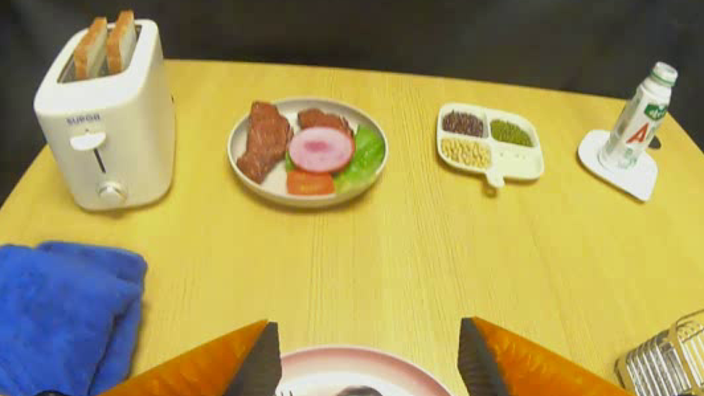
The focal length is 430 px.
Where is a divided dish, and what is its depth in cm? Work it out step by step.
Location: (490, 143)
Endpoints: (435, 137), (542, 157)
Span in pixels = √((542 − 435)² + (157 − 137)²) = 109 px
True span ≈ 17.2 cm
Distance from the camera = focal length × true span / span in pixels = 430 × 17.2 / 109 = 67.9 cm
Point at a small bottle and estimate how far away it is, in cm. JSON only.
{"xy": [638, 118], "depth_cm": 58.3}
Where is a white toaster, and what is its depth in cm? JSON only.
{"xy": [107, 123], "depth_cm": 35.1}
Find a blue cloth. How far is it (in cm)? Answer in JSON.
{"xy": [49, 318], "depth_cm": 24.2}
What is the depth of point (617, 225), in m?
0.547
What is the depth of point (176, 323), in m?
0.348
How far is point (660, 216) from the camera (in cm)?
57.4
